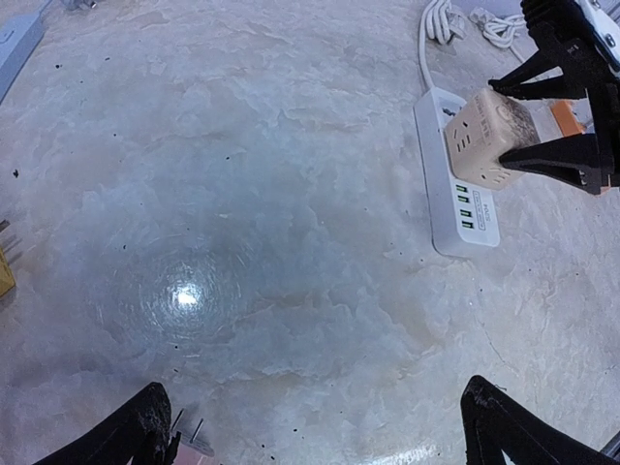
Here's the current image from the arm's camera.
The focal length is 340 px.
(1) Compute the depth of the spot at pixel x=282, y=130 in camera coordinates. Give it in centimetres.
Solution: I'd say 26.1 cm.
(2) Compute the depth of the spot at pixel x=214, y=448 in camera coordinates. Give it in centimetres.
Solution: I'd say 17.0 cm.
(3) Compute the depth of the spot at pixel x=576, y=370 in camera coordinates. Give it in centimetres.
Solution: I'd say 27.0 cm.
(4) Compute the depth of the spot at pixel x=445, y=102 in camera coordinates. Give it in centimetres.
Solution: I'd say 28.9 cm.
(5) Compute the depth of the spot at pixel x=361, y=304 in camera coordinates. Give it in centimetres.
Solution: I'd say 22.9 cm.
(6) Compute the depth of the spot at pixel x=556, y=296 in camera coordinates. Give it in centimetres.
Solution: I'd say 29.2 cm.
